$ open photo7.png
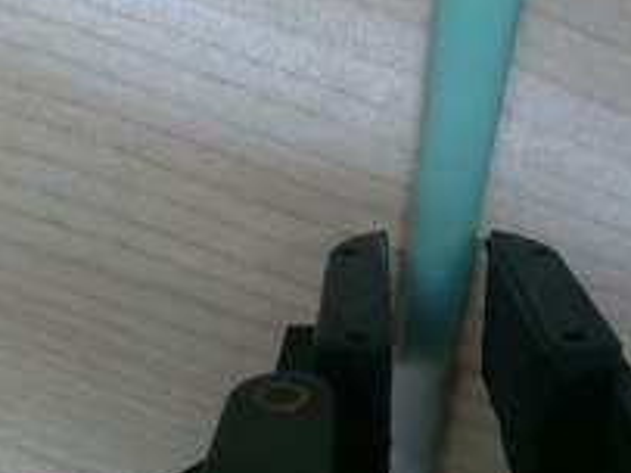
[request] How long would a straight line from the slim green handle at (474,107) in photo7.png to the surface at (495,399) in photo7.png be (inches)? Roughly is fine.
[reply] 2 in
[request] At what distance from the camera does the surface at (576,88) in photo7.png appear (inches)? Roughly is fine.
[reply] 4 in
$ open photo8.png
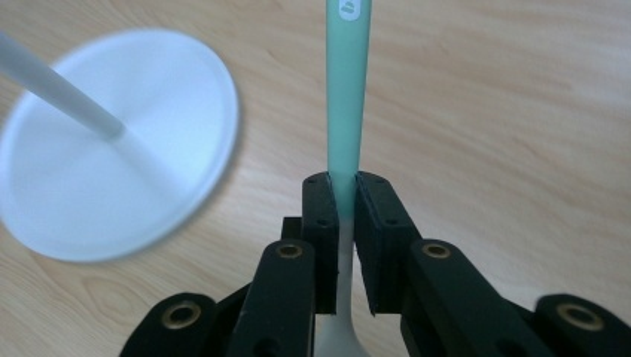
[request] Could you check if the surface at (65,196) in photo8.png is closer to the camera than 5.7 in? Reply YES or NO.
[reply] NO
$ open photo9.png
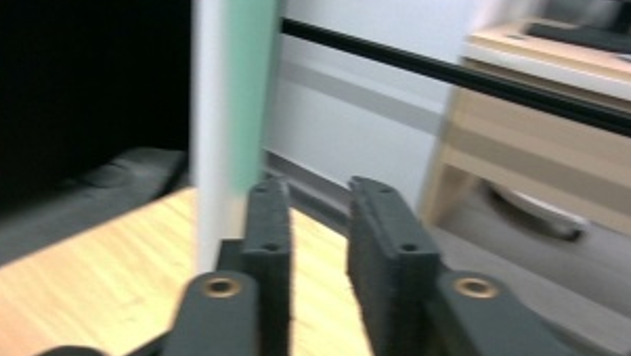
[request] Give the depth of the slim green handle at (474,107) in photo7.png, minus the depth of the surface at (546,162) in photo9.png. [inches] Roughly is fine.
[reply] -49 in
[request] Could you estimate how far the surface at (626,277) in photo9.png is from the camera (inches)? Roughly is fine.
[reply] 64 in
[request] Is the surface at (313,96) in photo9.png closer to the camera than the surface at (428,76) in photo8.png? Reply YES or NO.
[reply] NO
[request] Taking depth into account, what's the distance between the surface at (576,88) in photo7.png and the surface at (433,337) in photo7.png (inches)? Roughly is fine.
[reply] 2 in
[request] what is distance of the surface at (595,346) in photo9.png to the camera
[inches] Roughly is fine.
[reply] 52 in
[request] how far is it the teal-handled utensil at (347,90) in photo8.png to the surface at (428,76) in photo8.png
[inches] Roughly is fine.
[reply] 8 in
